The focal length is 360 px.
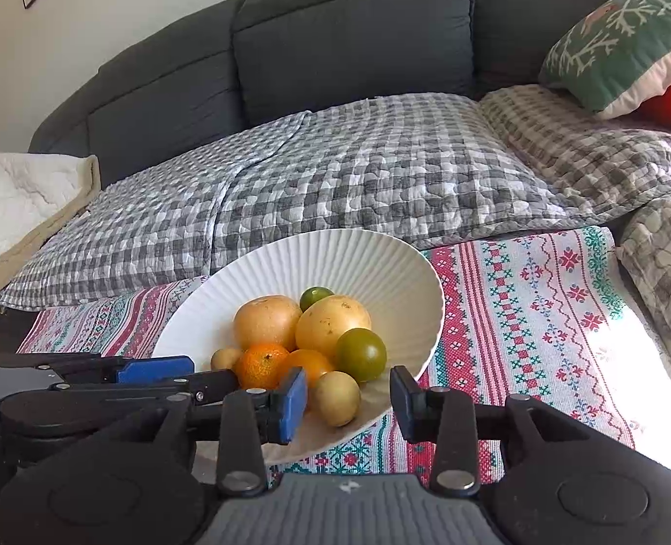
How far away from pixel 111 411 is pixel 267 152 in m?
0.51

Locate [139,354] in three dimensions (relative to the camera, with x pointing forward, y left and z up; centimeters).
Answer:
(31.2, 19.2, -7.7)

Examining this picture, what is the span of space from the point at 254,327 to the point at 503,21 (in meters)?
0.77

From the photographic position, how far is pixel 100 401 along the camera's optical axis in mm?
112

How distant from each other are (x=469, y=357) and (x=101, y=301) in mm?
454

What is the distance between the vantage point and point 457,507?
0.145 ft

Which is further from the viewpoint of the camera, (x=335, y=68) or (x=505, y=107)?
(x=335, y=68)

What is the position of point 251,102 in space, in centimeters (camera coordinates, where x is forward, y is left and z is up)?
(82.0, 21.1, 42.6)

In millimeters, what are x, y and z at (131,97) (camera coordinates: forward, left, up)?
(874, 614, 531)

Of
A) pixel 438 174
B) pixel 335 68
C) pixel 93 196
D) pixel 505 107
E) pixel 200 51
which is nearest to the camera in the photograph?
pixel 438 174

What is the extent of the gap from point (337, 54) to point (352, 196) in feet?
1.73

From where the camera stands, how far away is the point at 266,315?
0.786 feet

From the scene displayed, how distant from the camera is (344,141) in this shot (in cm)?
49.7

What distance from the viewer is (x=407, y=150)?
378mm

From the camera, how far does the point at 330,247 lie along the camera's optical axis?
0.999ft

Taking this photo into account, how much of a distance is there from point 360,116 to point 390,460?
609 millimetres

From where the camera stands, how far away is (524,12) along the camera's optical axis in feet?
1.76

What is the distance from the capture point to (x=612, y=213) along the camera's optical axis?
228 millimetres

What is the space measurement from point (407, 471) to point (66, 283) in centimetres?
57.1

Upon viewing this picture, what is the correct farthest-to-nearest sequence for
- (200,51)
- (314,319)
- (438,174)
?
(200,51) > (438,174) > (314,319)

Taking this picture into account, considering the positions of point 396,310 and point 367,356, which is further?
point 396,310

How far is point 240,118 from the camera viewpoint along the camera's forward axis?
851 millimetres

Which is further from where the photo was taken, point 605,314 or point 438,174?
point 438,174
